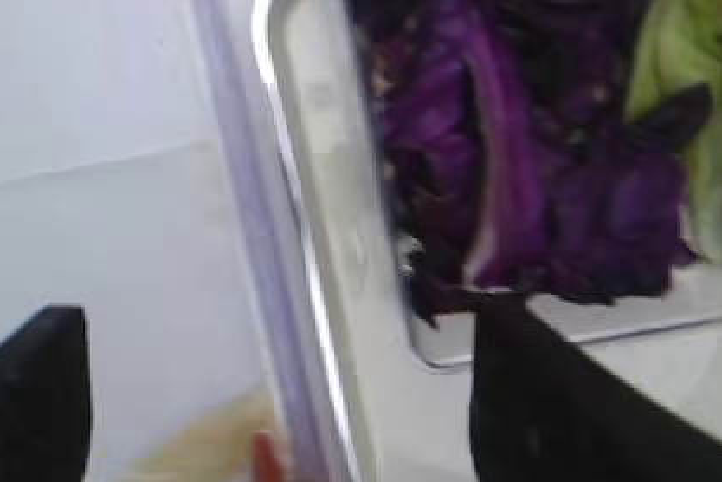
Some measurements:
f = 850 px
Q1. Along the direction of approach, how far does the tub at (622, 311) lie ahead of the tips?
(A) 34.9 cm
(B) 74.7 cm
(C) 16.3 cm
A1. (C) 16.3 cm

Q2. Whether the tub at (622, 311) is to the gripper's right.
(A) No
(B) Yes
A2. (B) Yes

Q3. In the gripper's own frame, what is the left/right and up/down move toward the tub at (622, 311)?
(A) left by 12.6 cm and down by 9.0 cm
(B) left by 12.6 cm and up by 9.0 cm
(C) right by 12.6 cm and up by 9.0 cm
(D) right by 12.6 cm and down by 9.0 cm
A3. (D) right by 12.6 cm and down by 9.0 cm

